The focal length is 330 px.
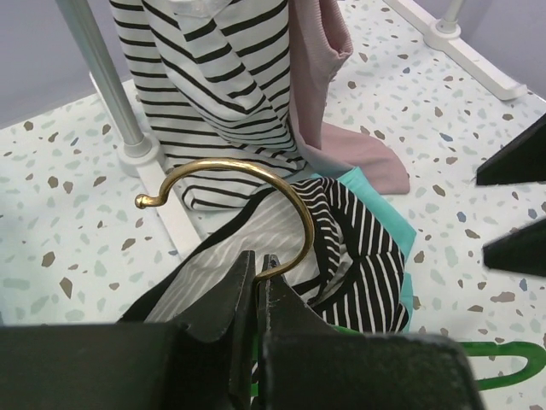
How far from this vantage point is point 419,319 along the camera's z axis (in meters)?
0.367

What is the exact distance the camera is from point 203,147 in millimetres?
453

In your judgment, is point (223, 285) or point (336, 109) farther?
point (336, 109)

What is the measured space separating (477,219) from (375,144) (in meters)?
0.166

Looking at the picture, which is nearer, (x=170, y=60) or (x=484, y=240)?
(x=170, y=60)

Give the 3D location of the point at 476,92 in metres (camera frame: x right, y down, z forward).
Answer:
(0.336, -0.195, 0.558)

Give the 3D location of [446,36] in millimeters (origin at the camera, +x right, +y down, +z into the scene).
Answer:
(303, -308, 592)

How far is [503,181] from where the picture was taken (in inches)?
7.65

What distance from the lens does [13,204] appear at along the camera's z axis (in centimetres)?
42.1

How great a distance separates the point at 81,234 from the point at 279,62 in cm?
32.0

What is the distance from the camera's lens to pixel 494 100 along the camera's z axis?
0.550 m

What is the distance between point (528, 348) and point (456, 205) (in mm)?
261

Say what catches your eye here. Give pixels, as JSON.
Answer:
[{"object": "brass hook", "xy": [229, 164]}]

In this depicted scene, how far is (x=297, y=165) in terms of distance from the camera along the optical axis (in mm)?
437

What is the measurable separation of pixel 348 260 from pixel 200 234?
18.9cm

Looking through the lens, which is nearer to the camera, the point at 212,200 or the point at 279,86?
the point at 279,86

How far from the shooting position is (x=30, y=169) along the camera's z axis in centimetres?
44.8

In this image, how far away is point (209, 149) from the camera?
44.9 cm
